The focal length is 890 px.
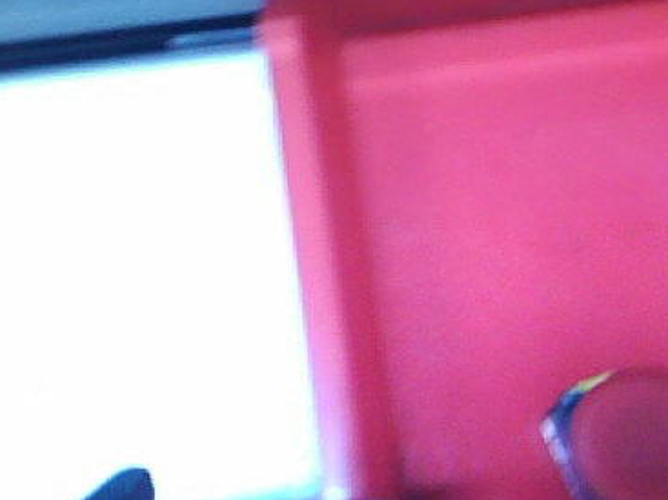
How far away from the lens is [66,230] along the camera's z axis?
1.081ft

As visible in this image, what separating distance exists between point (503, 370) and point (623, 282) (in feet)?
0.17

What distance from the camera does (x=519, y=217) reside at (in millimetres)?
313

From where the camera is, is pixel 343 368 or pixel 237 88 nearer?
pixel 343 368

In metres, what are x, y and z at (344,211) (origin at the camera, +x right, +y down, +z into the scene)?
(0.004, -0.013, 0.305)

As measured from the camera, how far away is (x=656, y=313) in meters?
0.30

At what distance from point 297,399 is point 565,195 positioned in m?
0.12

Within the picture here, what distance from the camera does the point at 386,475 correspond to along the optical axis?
0.942ft

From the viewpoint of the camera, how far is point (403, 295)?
31.0 centimetres

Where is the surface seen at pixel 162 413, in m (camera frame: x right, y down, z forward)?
(-0.058, 0.056, 0.311)

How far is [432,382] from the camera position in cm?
30.2

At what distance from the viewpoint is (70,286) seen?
32.5cm

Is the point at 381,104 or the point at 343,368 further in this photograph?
the point at 381,104

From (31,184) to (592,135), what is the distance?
0.20 metres

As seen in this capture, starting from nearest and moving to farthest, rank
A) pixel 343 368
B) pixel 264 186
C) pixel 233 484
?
pixel 343 368 → pixel 233 484 → pixel 264 186

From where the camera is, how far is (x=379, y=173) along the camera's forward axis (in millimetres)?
321

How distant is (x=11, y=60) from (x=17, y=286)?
8.4 cm

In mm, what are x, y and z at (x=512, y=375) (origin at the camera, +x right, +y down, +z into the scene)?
(61, 43, 301)

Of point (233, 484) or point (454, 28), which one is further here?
point (454, 28)

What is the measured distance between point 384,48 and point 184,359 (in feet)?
0.43

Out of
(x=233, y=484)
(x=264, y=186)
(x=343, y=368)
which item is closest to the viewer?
(x=343, y=368)

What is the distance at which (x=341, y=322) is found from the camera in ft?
0.92

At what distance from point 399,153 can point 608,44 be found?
0.285 ft
